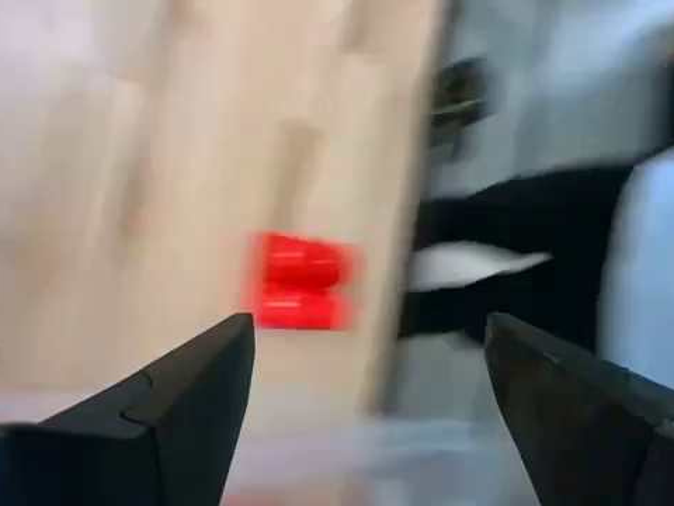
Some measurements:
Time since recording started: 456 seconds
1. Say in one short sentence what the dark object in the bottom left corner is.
It is one of the gripper's black fingers.
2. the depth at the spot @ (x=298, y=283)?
29.5 cm
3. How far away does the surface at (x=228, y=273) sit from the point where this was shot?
30.2 cm
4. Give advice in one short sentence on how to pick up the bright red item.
Center the open jaws over it and close them gently so it doesn't slip or get crushed.
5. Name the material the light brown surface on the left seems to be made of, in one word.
Wood
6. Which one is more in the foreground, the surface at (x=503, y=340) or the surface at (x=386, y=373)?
The surface at (x=503, y=340)
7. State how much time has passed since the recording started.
456 seconds
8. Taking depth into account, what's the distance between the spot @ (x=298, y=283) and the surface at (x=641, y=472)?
24.4 cm
